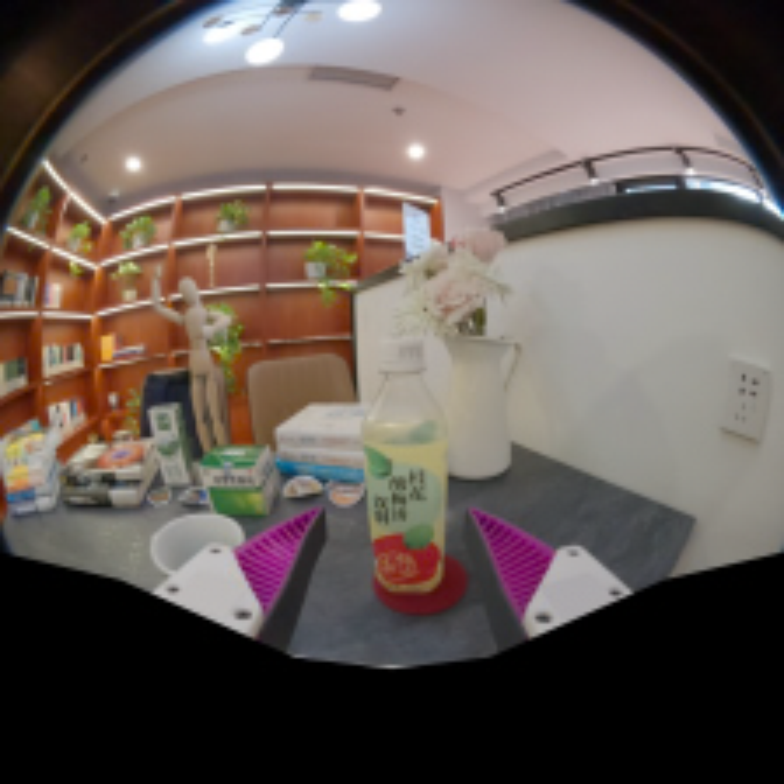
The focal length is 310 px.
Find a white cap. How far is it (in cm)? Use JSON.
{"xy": [397, 355], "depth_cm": 18.7}
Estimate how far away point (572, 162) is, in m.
1.489
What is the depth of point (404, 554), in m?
0.194
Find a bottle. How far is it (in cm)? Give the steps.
Pixel: (404, 435)
Opposite edges: (365, 467), (446, 467)
Apparent size = 446 - 365 = 81 px
Real size ≈ 5.1 cm
Depth = focal length × real size / apparent size = 310 × 5.1 / 81 = 19.5 cm
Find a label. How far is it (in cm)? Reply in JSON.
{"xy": [407, 484], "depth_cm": 18.3}
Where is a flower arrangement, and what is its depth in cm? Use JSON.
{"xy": [449, 288], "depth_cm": 36.1}
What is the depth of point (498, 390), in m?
0.423
